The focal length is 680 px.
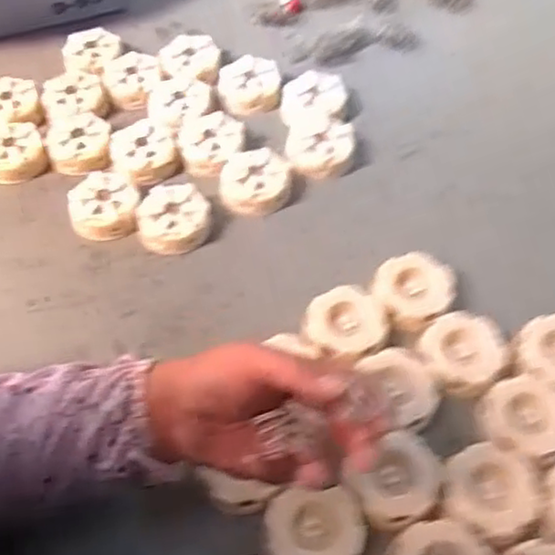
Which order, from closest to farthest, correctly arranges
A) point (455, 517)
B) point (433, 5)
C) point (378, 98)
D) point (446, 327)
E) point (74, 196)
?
point (455, 517) → point (446, 327) → point (74, 196) → point (378, 98) → point (433, 5)

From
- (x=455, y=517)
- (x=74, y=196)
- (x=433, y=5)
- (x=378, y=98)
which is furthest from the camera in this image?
(x=433, y=5)

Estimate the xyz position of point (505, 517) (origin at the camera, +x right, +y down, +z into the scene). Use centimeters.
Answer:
(14.8, 15.6, 46.0)

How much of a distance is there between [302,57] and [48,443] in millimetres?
495

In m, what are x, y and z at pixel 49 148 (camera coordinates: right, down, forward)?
(-0.217, -0.123, 0.636)

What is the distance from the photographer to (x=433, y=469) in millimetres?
482

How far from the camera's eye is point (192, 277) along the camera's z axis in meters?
0.583

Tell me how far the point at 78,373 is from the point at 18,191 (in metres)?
0.265

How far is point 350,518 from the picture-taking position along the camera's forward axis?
45.5 cm

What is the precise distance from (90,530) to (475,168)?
0.456 metres

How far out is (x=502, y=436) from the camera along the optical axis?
1.614ft

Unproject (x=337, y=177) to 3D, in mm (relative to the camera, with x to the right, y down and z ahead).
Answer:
(55, -94, 645)

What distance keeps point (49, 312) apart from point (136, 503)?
0.182 metres

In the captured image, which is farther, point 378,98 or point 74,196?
point 378,98

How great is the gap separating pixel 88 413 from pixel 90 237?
21.8cm

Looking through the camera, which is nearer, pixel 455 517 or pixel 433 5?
pixel 455 517

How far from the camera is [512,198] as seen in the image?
640mm

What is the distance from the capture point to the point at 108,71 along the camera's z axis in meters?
0.696

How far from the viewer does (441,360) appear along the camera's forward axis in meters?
0.526

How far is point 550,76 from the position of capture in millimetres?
715

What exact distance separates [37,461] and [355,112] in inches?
17.78

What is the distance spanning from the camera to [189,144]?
643 mm

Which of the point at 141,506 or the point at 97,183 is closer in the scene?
the point at 141,506
